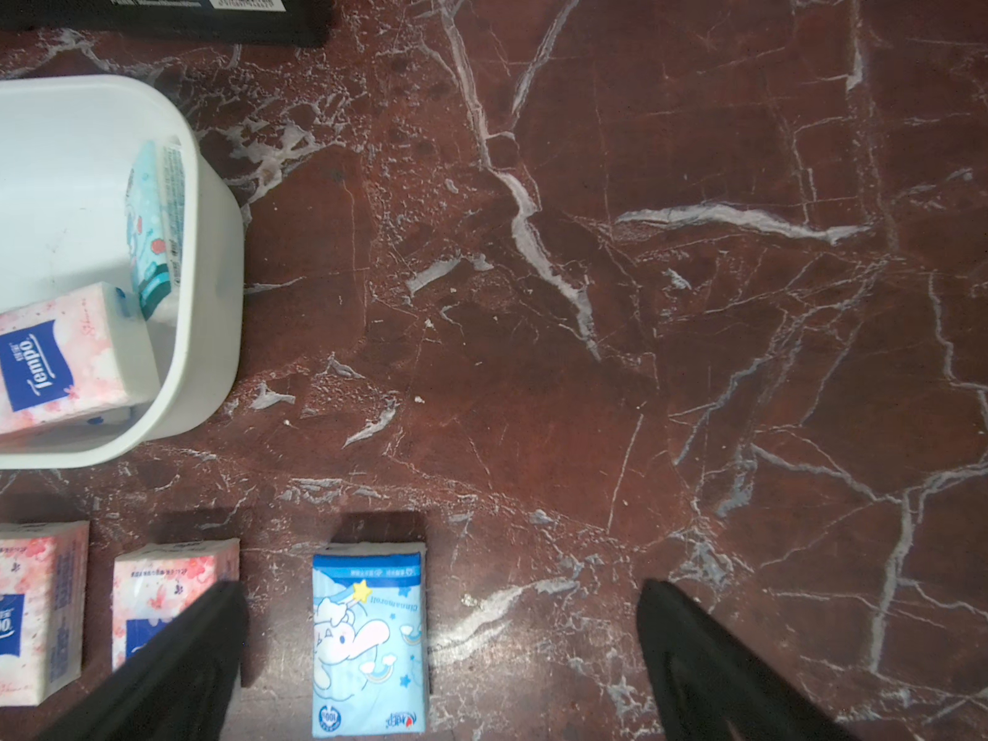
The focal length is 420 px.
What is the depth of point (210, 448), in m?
0.24
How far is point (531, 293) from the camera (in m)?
0.23
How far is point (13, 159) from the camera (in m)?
0.23
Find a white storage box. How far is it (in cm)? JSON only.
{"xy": [203, 257], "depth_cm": 18.6}
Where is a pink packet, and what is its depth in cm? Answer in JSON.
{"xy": [42, 366], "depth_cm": 18.4}
